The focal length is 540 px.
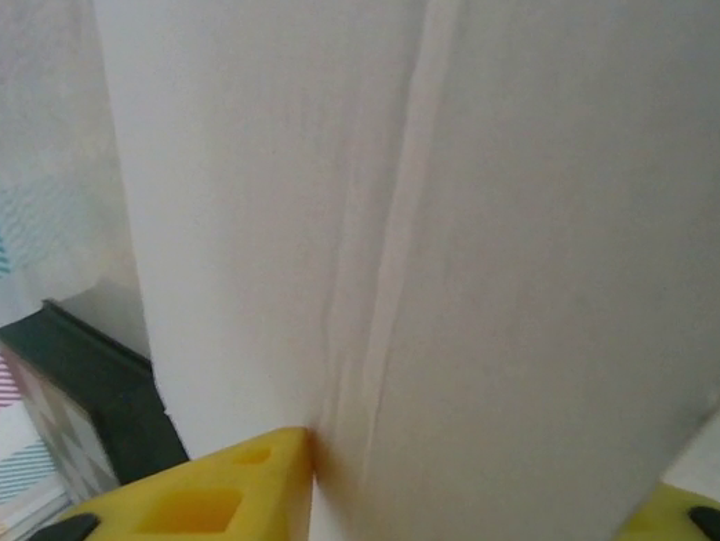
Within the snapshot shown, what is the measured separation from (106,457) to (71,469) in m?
0.134

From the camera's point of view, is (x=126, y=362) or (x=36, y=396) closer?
(x=126, y=362)

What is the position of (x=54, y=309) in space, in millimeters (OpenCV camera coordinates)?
(-226, 29, 409)

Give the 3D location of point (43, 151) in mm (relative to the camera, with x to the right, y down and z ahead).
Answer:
(-174, -66, 300)

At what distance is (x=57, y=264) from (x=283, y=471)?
0.351 meters

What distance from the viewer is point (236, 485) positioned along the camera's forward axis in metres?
0.073

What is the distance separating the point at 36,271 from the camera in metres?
0.411

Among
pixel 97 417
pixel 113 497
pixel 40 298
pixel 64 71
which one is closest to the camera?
pixel 113 497

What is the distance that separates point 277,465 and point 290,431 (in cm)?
1.1

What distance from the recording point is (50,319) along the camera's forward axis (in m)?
0.404

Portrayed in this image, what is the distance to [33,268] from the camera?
1.357 ft

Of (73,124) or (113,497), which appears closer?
(113,497)

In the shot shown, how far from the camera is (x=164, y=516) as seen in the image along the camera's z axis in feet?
0.233

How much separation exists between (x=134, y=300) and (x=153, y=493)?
247 millimetres

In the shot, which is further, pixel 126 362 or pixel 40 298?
pixel 40 298

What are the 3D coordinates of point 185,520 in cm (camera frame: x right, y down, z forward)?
(-2.3, 3.3, 7.4)

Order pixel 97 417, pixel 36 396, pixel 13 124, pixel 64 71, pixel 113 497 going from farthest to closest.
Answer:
pixel 36 396
pixel 13 124
pixel 97 417
pixel 64 71
pixel 113 497

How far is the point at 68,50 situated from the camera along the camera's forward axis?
0.757 ft

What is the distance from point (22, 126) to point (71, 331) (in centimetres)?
14.5

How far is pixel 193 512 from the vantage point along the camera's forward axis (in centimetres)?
7.4

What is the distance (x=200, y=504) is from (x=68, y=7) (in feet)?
0.719

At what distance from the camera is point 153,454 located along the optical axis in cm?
32.2

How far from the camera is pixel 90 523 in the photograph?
2.53 inches
